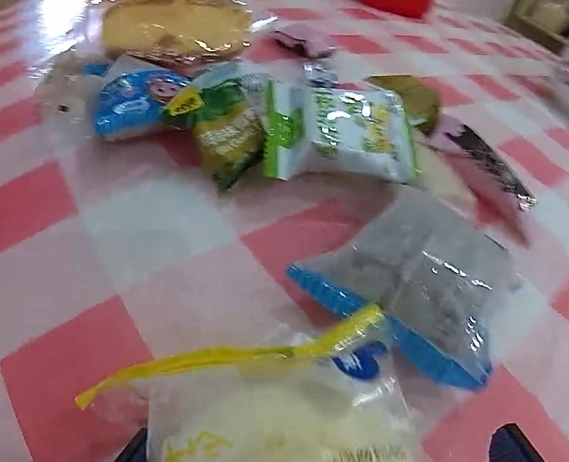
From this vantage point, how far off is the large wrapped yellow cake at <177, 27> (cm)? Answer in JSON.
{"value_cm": 22.1}

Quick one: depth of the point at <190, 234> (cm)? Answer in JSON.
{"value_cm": 17.4}

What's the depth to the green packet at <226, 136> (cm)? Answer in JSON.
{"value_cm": 19.2}

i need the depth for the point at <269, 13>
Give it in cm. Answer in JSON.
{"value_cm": 44.6}

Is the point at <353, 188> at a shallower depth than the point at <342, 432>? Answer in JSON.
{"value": false}

